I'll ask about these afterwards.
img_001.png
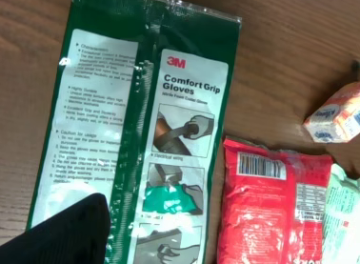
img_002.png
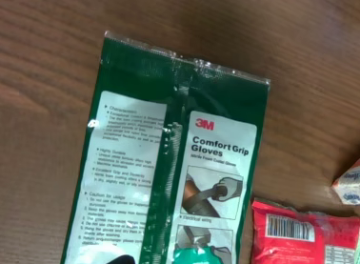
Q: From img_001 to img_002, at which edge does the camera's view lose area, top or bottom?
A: bottom
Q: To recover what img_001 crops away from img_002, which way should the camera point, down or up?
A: up
